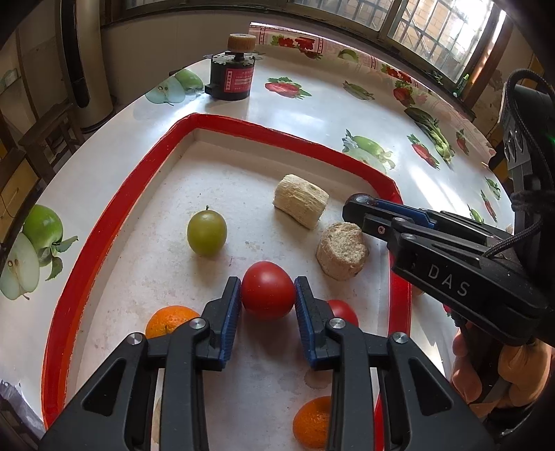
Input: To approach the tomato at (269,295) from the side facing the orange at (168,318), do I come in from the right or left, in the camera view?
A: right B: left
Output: B
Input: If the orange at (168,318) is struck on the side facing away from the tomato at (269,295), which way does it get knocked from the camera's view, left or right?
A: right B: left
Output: A
